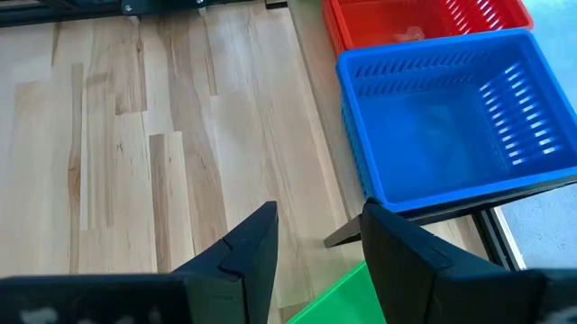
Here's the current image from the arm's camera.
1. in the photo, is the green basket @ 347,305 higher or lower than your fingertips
lower
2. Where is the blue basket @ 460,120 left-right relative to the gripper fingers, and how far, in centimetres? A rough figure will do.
right: 19 cm
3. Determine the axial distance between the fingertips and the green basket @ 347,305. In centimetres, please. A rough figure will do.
roughly 17 cm
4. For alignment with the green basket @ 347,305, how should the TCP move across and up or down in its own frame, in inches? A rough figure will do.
right: 2 in and down: 9 in
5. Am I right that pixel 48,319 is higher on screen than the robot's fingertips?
no
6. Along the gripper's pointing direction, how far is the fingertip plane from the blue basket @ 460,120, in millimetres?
roughly 251 mm
